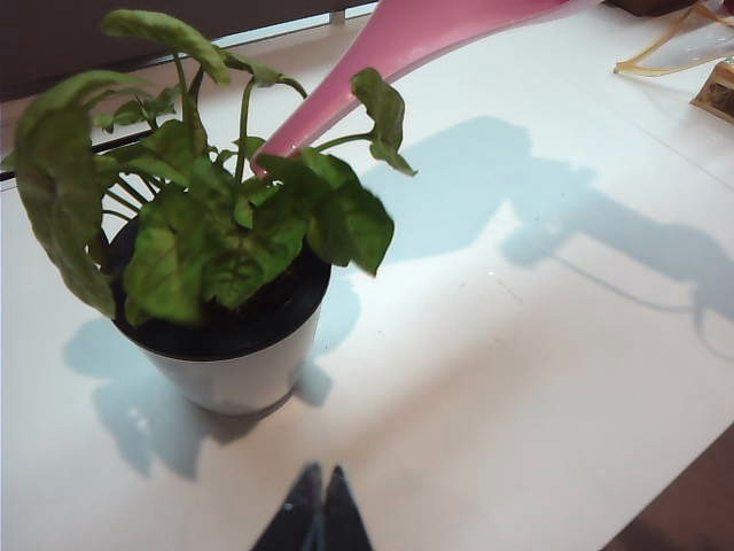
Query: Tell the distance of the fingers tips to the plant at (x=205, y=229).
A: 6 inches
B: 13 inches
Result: A
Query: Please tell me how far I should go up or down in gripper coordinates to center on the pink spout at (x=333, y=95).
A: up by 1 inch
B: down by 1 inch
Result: A
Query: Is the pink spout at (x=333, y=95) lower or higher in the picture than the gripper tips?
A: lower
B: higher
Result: B
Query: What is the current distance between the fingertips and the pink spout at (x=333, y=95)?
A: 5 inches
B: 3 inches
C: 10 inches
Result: C
